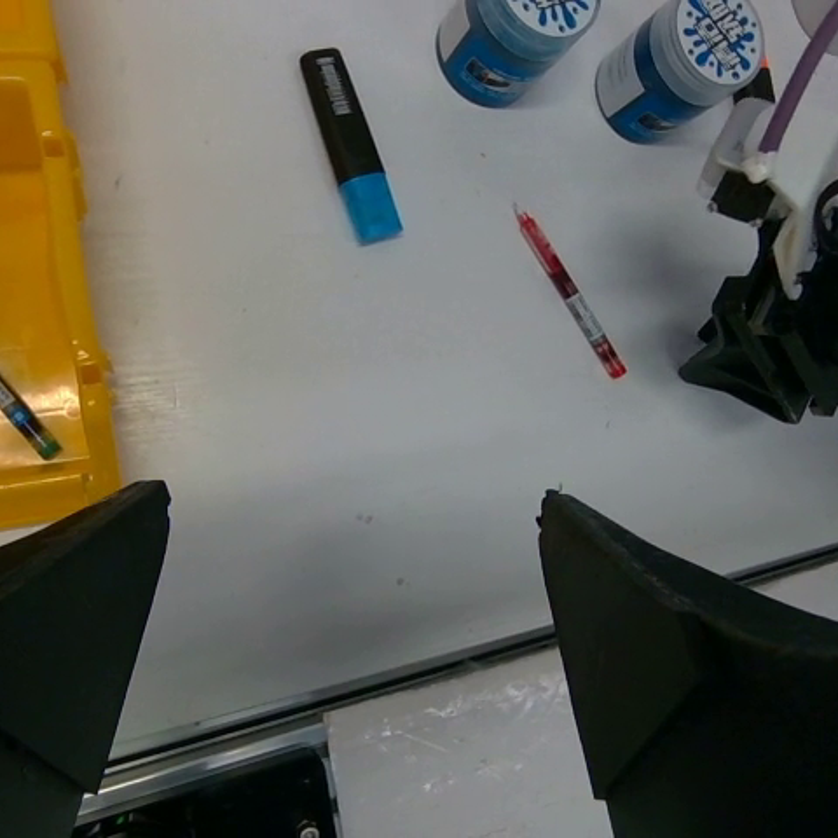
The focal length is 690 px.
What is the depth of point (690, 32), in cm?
36.9
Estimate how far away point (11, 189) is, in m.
0.32
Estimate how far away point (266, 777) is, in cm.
34.1
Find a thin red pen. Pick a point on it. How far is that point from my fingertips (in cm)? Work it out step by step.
Where the fingertips would meet: pixel (349, 502), depth ~ 14.9 cm
Thin red pen: pixel (592, 330), depth ~ 41.5 cm
Ahead = object depth - fingertip depth = 41.5 - 14.9 = 26.6 cm
Right of the fingertips ~ 13.7 cm
Down from the fingertips ~ -7.4 cm
Distance = sqrt(ahead**2 + right**2 + down**2) = sqrt(26.6**2 + 13.7**2 + (-7.4)**2) = 30.8 cm
